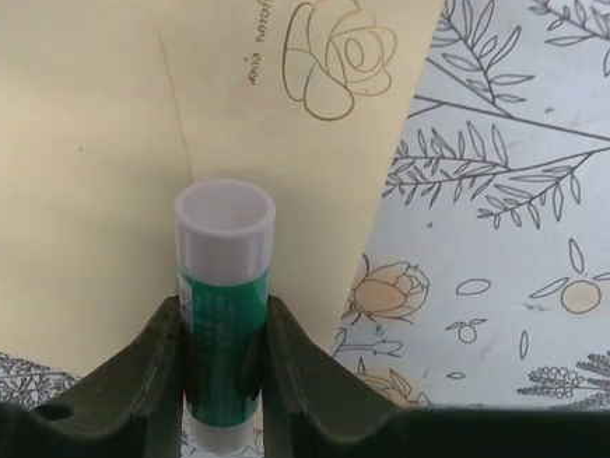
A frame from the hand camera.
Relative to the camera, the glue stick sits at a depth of 0.104 m.
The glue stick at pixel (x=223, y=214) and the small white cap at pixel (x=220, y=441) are 0.064 m apart.
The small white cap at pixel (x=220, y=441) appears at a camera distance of 0.137 m.
